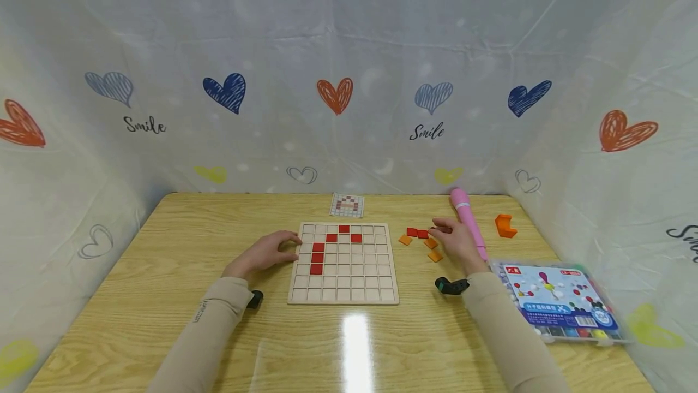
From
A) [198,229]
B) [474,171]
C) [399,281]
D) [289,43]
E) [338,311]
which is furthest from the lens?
[474,171]

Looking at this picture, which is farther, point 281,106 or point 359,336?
point 281,106

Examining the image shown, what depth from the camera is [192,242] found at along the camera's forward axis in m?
0.600

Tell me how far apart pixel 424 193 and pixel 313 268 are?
0.387m

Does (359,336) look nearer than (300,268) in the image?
Yes

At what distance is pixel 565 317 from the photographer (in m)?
0.467

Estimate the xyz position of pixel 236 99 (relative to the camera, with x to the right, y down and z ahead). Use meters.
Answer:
(-0.229, -0.211, 0.510)

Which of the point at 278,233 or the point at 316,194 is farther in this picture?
the point at 316,194

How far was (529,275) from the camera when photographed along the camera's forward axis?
527mm

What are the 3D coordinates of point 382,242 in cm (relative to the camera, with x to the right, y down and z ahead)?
(7.2, 12.3, 61.7)

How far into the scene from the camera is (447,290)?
49.5 cm

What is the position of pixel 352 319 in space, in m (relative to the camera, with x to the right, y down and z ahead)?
(0.001, 0.258, 0.489)

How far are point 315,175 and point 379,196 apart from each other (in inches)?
7.65

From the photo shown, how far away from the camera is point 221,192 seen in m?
0.714

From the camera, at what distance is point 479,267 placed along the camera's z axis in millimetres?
486

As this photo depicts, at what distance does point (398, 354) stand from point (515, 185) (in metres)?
0.580

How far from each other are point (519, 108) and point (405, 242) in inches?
16.33

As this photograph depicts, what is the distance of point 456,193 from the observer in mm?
712

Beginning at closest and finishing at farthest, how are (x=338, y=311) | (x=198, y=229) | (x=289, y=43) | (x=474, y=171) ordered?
(x=289, y=43) < (x=338, y=311) < (x=198, y=229) < (x=474, y=171)

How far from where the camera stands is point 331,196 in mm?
729

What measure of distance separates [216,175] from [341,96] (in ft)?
1.296

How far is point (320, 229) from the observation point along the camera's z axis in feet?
2.097

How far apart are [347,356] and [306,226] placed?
1.042 feet
